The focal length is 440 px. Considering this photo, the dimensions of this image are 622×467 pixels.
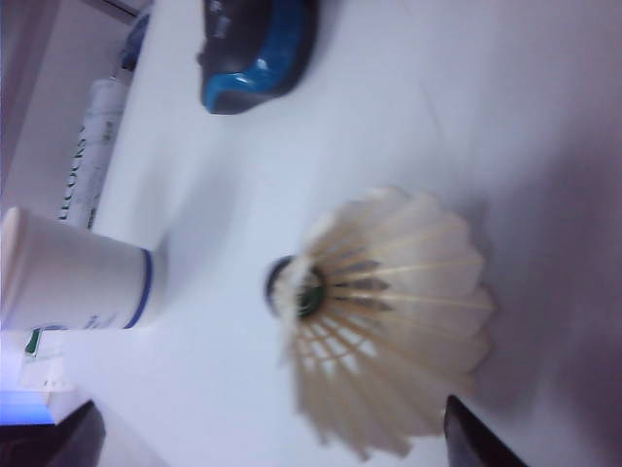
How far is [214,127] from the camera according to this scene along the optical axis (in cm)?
30.3

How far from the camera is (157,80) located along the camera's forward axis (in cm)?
42.6

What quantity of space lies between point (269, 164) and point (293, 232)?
49 mm

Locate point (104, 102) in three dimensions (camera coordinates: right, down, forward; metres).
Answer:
(-0.274, -0.167, 0.574)

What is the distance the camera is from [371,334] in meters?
0.14

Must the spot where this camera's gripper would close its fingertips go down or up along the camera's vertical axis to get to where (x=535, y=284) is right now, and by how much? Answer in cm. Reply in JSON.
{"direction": "up", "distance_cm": 2.3}

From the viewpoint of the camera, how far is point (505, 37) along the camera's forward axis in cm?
14.3

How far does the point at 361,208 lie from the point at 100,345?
342mm

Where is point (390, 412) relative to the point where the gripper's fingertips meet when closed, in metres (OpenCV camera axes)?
(0.029, 0.012, 0.025)

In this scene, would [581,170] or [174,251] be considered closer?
[581,170]

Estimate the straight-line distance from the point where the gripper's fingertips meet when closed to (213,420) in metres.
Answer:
0.15

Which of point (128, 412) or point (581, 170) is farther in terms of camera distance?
point (128, 412)

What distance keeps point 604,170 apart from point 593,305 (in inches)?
1.34

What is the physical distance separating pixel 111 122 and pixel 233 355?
46.1cm

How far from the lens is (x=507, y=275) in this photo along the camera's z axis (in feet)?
0.41

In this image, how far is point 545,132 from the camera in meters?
0.13

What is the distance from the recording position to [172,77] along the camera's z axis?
396 mm

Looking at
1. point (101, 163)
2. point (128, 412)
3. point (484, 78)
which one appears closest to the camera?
point (484, 78)

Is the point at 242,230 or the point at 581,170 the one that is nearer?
the point at 581,170

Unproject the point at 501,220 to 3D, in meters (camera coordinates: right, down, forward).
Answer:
(0.054, -0.003, 0.130)

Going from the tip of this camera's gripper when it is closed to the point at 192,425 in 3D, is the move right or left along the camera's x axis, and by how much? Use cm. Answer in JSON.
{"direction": "left", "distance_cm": 5.7}

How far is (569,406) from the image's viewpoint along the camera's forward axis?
10.6 centimetres

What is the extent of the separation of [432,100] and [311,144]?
69mm

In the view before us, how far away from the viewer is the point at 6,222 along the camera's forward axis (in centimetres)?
26.4

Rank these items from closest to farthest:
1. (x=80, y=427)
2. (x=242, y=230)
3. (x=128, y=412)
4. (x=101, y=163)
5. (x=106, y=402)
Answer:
(x=80, y=427) → (x=242, y=230) → (x=128, y=412) → (x=106, y=402) → (x=101, y=163)

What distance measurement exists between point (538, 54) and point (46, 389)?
0.59m

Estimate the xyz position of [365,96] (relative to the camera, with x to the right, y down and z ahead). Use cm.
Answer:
(2.1, -5.8, 19.1)
